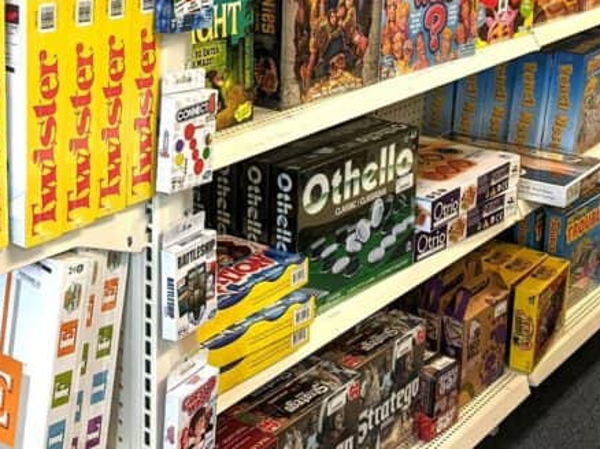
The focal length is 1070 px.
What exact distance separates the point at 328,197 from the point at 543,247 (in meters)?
1.24

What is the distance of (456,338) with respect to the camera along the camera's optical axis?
8.28 feet

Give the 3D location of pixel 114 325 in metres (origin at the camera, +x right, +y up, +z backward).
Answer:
(-0.25, -0.13, -1.45)

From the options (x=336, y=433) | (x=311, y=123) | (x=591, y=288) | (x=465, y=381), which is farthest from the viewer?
(x=591, y=288)

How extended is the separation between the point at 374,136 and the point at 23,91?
1.00 meters

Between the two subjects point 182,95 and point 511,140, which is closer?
point 182,95

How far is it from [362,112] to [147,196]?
583 mm

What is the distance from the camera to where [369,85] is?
1.96m

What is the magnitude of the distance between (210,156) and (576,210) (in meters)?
1.77

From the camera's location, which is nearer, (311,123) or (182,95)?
(182,95)

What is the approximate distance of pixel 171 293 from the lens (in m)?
1.47

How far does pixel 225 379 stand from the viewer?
1.71 metres

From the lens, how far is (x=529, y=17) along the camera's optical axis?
8.05 ft

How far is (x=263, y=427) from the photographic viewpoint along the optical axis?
1916 millimetres

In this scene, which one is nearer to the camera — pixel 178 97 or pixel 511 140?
pixel 178 97

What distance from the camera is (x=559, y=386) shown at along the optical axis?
10.2 feet

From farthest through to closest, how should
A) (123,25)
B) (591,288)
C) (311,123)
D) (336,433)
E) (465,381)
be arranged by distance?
(591,288), (465,381), (336,433), (311,123), (123,25)

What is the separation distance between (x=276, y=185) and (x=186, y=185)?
467mm

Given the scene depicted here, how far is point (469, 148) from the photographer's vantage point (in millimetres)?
2644

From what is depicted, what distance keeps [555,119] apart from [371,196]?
0.96 meters

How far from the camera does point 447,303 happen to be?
101 inches

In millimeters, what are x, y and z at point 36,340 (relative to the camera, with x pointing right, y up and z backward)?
(-332, -145, -1353)

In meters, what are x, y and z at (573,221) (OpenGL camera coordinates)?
(0.74, 0.01, -2.99)
